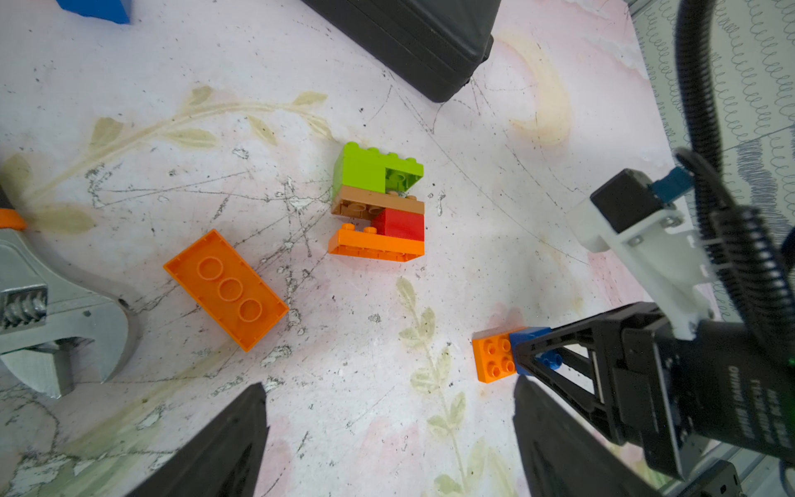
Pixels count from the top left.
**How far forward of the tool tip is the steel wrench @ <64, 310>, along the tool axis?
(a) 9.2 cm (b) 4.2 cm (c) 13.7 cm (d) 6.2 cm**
(b)

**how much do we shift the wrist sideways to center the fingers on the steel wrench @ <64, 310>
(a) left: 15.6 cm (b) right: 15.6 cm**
(a)

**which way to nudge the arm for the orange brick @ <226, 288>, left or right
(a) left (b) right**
(a)

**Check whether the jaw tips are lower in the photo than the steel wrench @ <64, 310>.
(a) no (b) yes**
(b)

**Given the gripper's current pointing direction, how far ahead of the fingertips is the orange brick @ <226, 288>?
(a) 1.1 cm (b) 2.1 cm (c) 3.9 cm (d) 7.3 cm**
(d)

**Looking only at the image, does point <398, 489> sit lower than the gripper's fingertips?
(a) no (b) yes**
(b)

